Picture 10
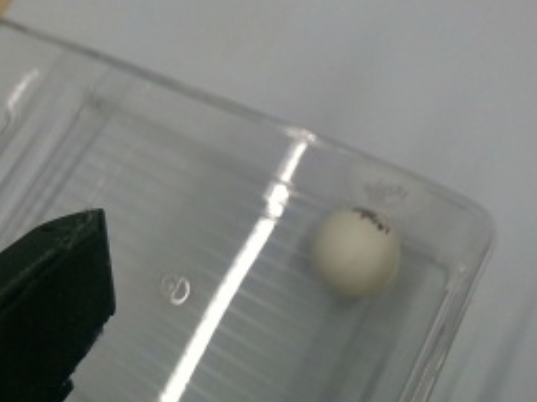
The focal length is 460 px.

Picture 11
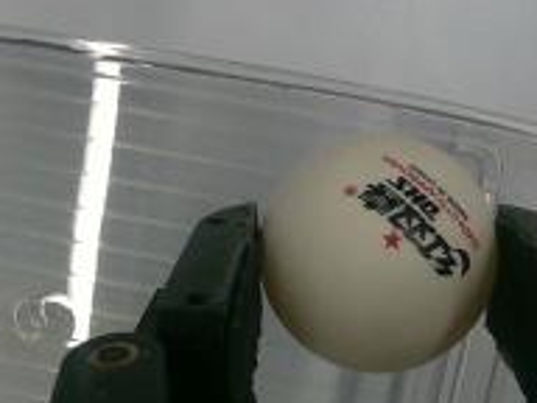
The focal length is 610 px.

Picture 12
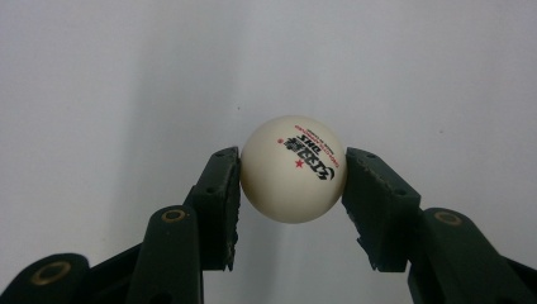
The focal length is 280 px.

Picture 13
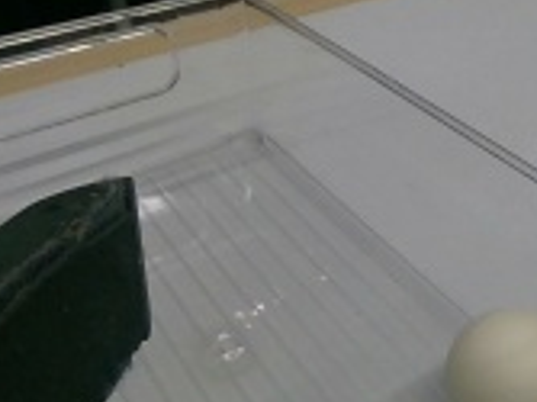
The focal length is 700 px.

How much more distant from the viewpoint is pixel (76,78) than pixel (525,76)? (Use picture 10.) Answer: 3.4 inches
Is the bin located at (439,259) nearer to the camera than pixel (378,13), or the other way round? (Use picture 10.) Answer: The bin located at (439,259)
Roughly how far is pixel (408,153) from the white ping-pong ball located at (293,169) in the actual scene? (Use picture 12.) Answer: 5.0 inches
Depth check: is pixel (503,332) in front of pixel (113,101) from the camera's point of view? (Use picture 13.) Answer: Yep
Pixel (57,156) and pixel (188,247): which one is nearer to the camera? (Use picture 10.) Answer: Pixel (188,247)
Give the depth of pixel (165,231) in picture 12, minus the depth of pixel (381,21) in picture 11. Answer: -4.5 inches
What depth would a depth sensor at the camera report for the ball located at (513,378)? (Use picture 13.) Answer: 7.4 inches
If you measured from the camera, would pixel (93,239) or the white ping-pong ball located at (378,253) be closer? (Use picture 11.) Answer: The white ping-pong ball located at (378,253)
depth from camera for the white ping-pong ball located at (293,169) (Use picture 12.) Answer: 3.1 inches
